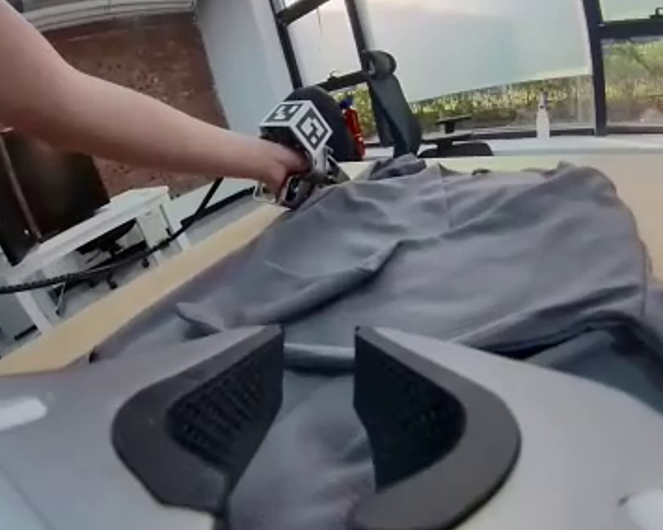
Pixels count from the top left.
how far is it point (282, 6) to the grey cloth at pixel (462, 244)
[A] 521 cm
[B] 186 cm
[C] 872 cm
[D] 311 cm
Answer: [D] 311 cm
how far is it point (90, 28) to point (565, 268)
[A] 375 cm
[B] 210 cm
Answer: [A] 375 cm
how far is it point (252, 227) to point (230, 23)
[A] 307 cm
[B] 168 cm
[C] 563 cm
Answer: [A] 307 cm
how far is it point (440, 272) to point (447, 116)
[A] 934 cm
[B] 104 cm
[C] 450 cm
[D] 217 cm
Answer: [D] 217 cm
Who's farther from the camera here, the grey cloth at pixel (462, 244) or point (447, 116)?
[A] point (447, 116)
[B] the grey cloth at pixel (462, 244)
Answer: [A] point (447, 116)
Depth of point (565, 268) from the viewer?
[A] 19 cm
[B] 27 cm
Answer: [A] 19 cm
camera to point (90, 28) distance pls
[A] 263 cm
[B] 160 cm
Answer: [B] 160 cm
